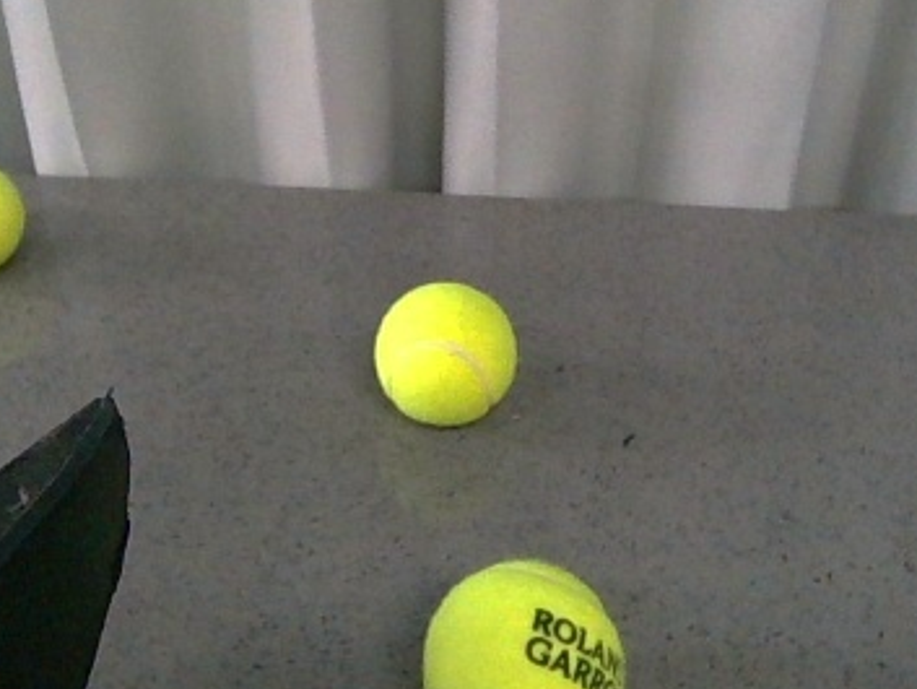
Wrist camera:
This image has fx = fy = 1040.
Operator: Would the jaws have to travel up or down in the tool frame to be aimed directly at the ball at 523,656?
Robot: down
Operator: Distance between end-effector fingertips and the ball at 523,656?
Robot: 0.255 m
